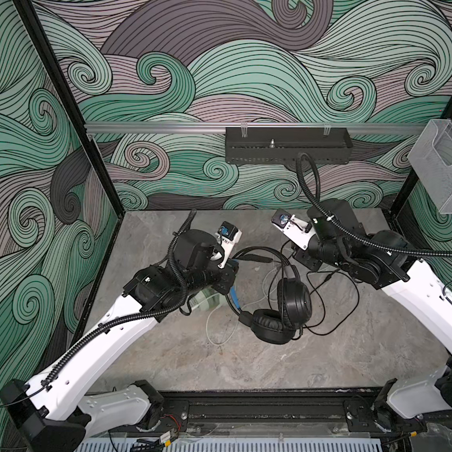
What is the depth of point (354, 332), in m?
0.90
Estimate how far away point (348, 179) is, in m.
1.18
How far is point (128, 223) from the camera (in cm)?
120.8
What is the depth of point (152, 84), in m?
0.89
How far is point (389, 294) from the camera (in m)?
0.44
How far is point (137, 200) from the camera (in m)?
1.25
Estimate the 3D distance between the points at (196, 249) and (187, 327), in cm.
50.0
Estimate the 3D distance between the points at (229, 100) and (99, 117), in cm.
44.4
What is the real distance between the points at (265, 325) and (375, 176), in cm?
87.5
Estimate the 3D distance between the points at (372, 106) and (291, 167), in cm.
34.1
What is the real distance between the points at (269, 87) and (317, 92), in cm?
15.6
